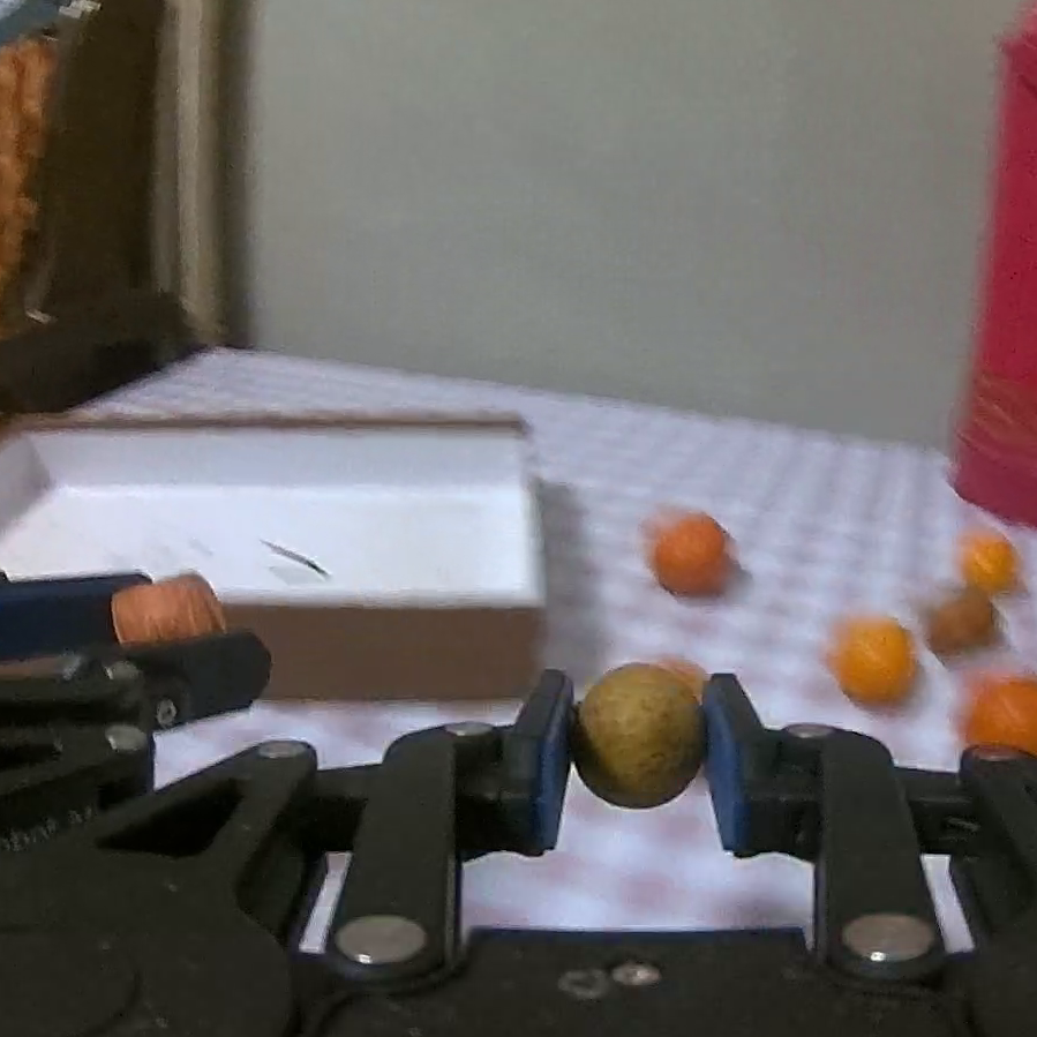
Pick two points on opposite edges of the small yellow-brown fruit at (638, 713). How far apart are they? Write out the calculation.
Actual span: about 2.2 cm
Endpoints: (638, 663), (638, 808)
Span in the image = 808 - 663 = 145 px
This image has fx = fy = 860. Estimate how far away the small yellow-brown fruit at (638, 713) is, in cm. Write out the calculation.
Distance from the camera = focal length * actual span / span in the image = 860 * 2.2 / 145 = 13.0 cm
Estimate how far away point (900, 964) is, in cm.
5.4
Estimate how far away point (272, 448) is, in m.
0.465
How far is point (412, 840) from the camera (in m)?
0.072
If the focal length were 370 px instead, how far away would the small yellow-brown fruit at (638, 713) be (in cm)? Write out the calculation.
Distance from the camera = focal length * actual span / span in the image = 370 * 2.2 / 145 = 5.6 cm
